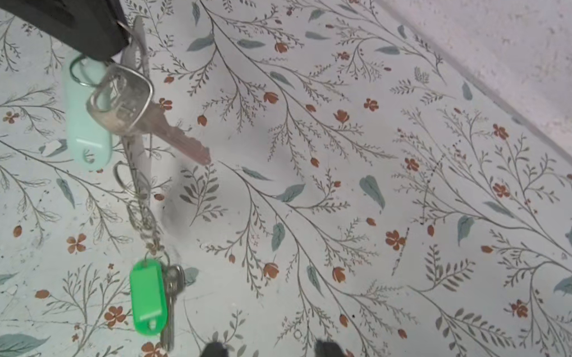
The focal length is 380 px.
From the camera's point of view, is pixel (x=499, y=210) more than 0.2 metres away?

yes

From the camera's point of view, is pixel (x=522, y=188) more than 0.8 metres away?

no

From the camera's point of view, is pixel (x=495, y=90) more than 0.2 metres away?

yes

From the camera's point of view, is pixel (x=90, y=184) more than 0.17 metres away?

yes

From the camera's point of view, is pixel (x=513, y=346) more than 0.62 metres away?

no

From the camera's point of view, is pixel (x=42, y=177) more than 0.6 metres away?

no

